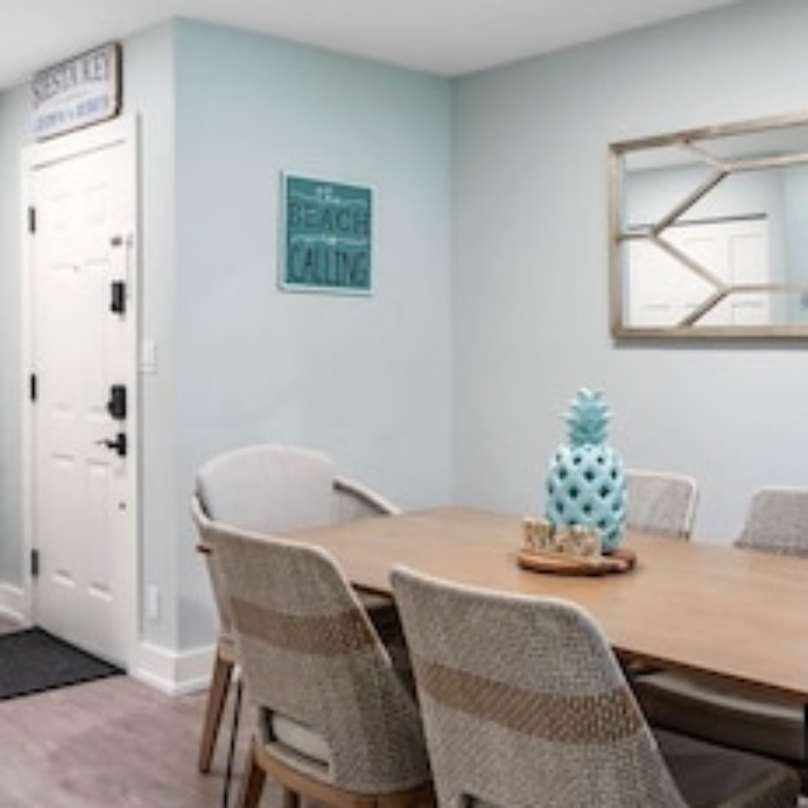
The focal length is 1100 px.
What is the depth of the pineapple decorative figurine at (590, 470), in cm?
248.4
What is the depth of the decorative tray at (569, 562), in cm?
241.8
